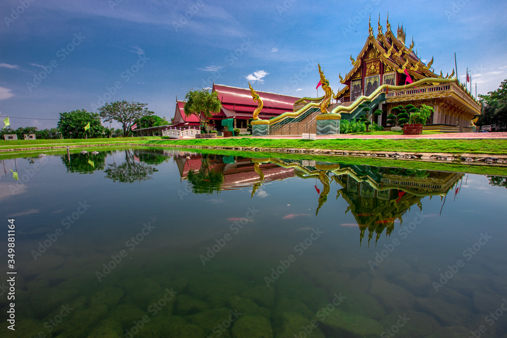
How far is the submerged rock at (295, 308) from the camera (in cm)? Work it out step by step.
Opposite edges: (276, 308), (314, 313)
Actual size ~ 30.8 cm
Size in pixels = sqrt((314 - 276)**2 + (313 - 308)**2) = 38 px
Focal length ~ 240 px
Depth = focal length * actual size / size in pixels = 240 * 30.8 / 38 = 194.5 cm
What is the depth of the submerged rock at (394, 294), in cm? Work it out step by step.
Opposite edges: (369, 289), (412, 304)
Actual size ~ 38.5 cm
Size in pixels = sqrt((412 - 369)**2 + (304 - 289)**2) = 46 px
Depth = focal length * actual size / size in pixels = 240 * 38.5 / 46 = 200.9 cm
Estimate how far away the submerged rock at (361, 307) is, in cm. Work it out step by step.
Opposite edges: (343, 301), (385, 312)
Actual size ~ 35.4 cm
Size in pixels = sqrt((385 - 343)**2 + (312 - 301)**2) = 43 px
Depth = focal length * actual size / size in pixels = 240 * 35.4 / 43 = 197.6 cm
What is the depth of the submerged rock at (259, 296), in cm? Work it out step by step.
Opposite edges: (241, 293), (274, 301)
Actual size ~ 29.3 cm
Size in pixels = sqrt((274 - 241)**2 + (301 - 293)**2) = 34 px
Depth = focal length * actual size / size in pixels = 240 * 29.3 / 34 = 206.8 cm
